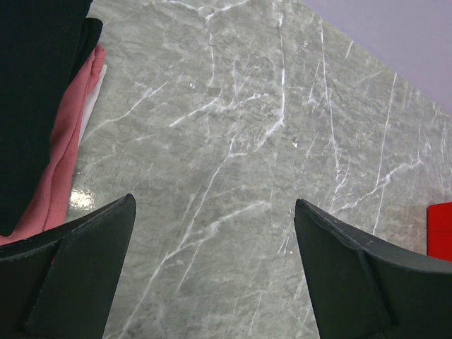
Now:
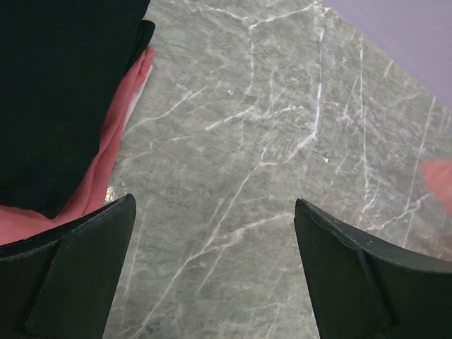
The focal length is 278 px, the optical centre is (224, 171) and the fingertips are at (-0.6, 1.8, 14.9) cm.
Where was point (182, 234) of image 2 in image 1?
[155, 234]
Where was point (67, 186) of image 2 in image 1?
[18, 201]
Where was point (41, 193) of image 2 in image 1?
out of view
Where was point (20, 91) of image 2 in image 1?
out of view
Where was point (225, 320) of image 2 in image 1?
[208, 314]
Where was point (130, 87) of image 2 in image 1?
[82, 89]
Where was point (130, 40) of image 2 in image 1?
[73, 41]
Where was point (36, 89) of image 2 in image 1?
out of view
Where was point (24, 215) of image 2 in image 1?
out of view
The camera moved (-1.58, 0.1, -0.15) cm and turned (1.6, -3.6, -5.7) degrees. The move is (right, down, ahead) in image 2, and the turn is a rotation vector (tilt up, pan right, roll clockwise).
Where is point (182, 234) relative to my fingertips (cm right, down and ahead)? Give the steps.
Same point in image 1: (155, 234)
Lens distortion: small
Without the rotation = (155, 234) rotated by (-1.6, 3.6, 5.7) degrees = (167, 235)
Parallax in x = 167 − 182 = -15 px
Pixels from centre = 167 − 224 = -57 px
Depth = (focal length × move right − pixels from centre × move ahead) ÷ parallax = (278 × (-1.58) − (-57) × (-0.15)) ÷ (-15) = (-439.24 − 8.55) ÷ (-15) = -447.79 ÷ (-15) = 29.9 cm
Right of the camera = (x − centre x) × depth ÷ focal length = (182 − 224) × 29.9 ÷ 278 = -4.5 cm
Down from the camera = (y − centre y) × depth ÷ focal length = (234 − 171) × 29.9 ÷ 278 = 6.8 cm
Offset = (right, down, depth) − fingertips = (-4.5, 6.8, 29.9) − (-0.6, 1.8, 14.9) = (-3.9, 5.0, 15.0) cm
Between the fingers? no
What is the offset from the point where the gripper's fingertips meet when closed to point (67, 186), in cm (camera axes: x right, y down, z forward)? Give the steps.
Same point in image 1: (18, 201)
Lens distortion: small
Without the rotation = (18, 201) rotated by (-1.6, 3.6, 5.7) degrees = (41, 188)
Parallax in x = 41 − 67 = -26 px
Pixels from centre = 41 − 224 = -183 px
Depth = (focal length × move right − pixels from centre × move ahead) ÷ parallax = (278 × (-1.58) − (-183) × (-0.15)) ÷ (-26) = (-439.24 − 27.45) ÷ (-26) = -466.69 ÷ (-26) = 17.9 cm
Right of the camera ≈ -10.3 cm
Down from the camera ≈ 1.0 cm
Offset = (right, down, depth) − fingertips = (-10.3, 1.0, 17.9) − (-0.6, 1.8, 14.9) = (-9.7, -0.8, 3.0) cm
Between the fingers? no
